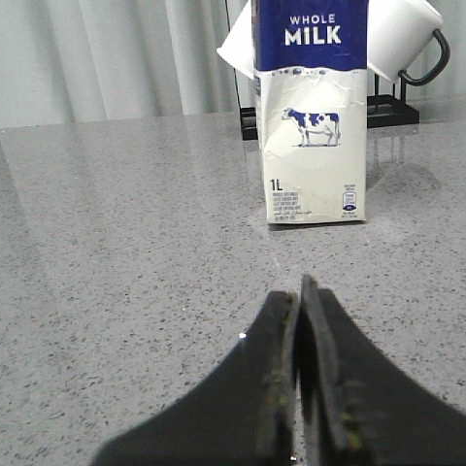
What distance lies between the milk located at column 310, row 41 and the tips of the gripper? Say it as you would aloud.
Two hundred thirty-three millimetres
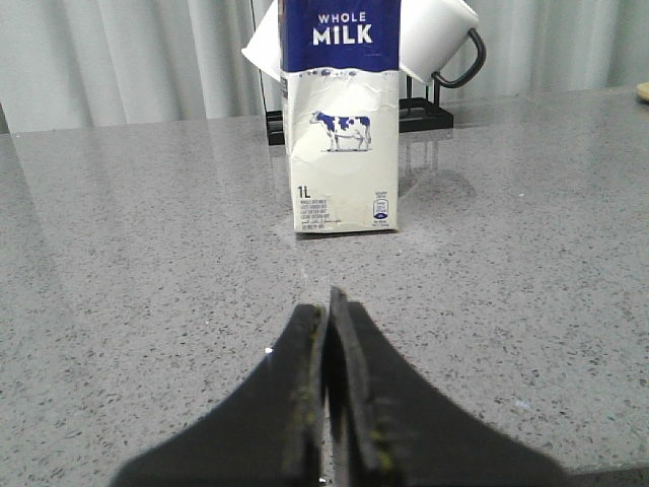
What distance lies between the milk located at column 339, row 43 and the tips of the gripper? Say it as you would aloud.
Two hundred thirty-two millimetres
